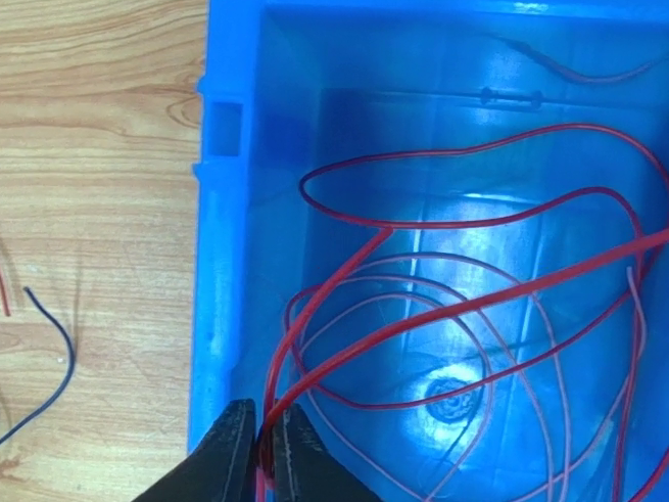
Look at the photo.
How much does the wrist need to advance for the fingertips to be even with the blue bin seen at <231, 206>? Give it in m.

Approximately 0.030 m

